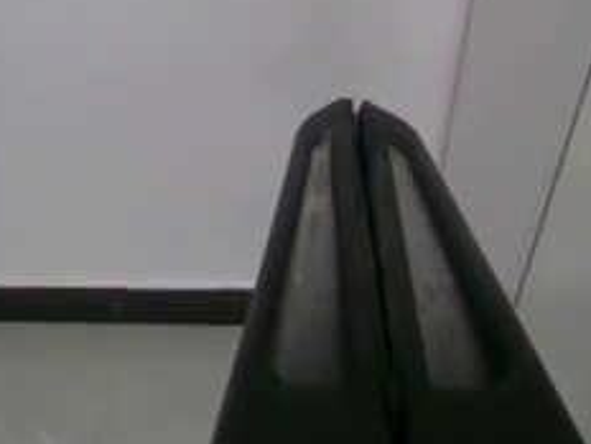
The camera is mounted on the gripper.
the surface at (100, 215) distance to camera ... 95.0 cm.
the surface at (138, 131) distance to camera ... 86.0 cm.
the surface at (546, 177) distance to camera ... 55.3 cm.
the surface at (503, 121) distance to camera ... 65.7 cm.
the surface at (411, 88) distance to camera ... 82.5 cm.
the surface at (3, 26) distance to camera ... 76.1 cm.
